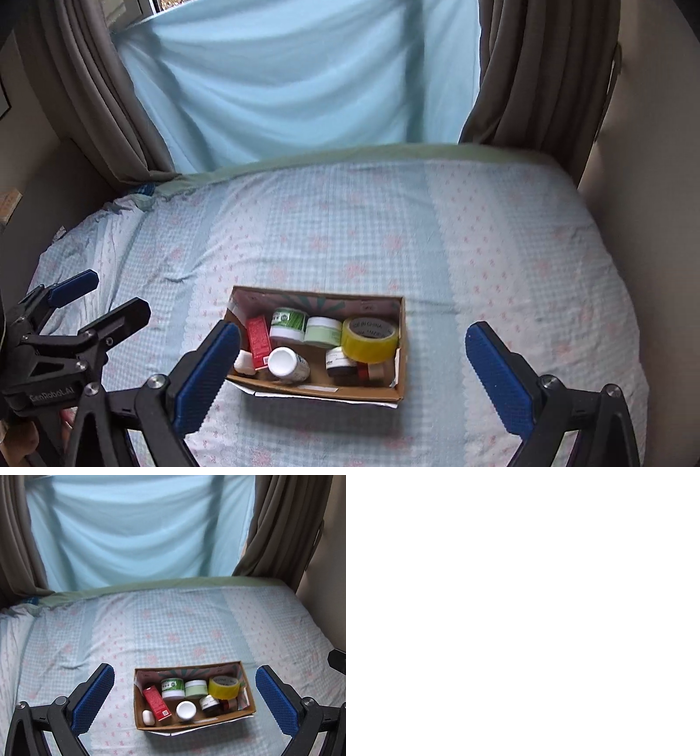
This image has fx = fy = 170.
Tell me the distance from the viewpoint to the pale blue checked bedsheet at (185, 628). [cm] Leave out the unit. 65.7
From the camera, how far is the point at (235, 578)? [cm] Leave out the unit. 88.5
Estimate the distance from the camera to the white case at (148, 717). [cm] Leave out the unit. 39.2
What's the z-distance of the pale green jar at (195, 688) from the camera? [cm] Leave out the unit. 44.2
Quick sanity check: the point at (177, 560) more than 80cm out from the camera? yes
I'd like the distance from the camera to the green-and-white jar at (173, 688). [cm] Leave out the unit. 43.9
Estimate the distance that separates the pale green jar at (195, 688) and the yellow tape roll at (223, 685). [cm] Leave out the unit. 7.9
